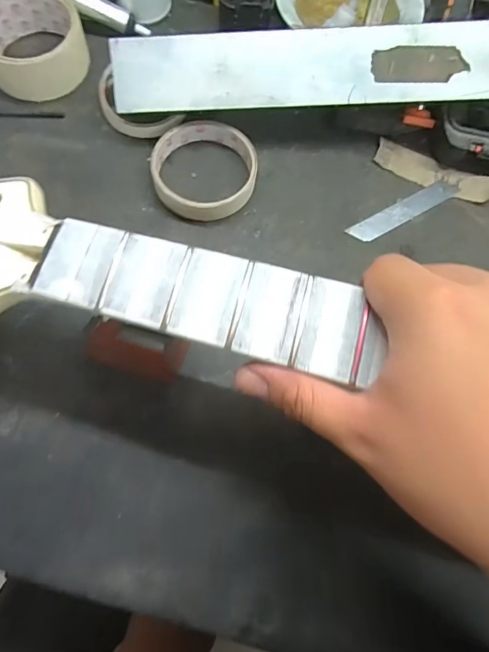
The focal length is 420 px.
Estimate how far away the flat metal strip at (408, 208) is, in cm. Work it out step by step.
Edge pixels: (353, 237), (453, 185)
Real span ~ 9.3 cm
Apparent span = sqrt((453 - 353)**2 + (237 - 185)**2) = 113 px
Distance = focal length * real span / apparent span = 420 * 9.3 / 113 = 34.6 cm
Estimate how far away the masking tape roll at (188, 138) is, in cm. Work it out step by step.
Edge pixels: (149, 170), (257, 170)
Real span ~ 8.7 cm
Apparent span = 257 - 149 = 108 px
Distance = focal length * real span / apparent span = 420 * 8.7 / 108 = 33.8 cm
